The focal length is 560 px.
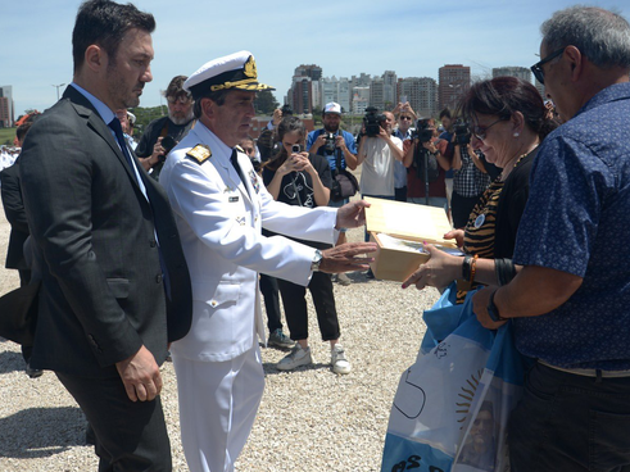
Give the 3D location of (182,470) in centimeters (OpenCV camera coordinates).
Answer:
(-88, 155, 372)

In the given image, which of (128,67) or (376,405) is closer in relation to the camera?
(128,67)

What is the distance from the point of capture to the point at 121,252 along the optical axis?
2.18 metres

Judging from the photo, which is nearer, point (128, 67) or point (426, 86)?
point (128, 67)

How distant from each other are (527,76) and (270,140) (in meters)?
6.03

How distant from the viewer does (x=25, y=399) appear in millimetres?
5001

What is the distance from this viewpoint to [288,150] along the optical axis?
5976 millimetres

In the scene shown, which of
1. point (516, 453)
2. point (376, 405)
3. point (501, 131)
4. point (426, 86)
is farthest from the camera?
point (426, 86)

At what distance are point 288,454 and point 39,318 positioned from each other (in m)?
2.26

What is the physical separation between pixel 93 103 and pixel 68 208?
537mm

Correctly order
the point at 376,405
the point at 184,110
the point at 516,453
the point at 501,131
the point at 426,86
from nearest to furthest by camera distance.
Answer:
the point at 516,453
the point at 501,131
the point at 376,405
the point at 184,110
the point at 426,86

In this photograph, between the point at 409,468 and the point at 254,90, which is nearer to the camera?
the point at 409,468

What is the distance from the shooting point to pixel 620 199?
1.64 m

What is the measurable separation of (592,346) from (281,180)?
421 cm

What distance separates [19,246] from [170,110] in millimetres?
1867

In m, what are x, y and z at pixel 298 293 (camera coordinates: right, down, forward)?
(-0.16, 0.55, 5.35)

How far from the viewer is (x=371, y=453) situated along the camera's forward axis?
12.7ft

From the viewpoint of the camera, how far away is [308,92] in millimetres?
27067

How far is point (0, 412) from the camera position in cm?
477

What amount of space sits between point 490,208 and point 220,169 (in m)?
1.31

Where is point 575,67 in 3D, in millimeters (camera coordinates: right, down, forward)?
(858, -555, 1833)

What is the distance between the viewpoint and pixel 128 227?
222cm

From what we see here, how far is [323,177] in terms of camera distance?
6.25 meters
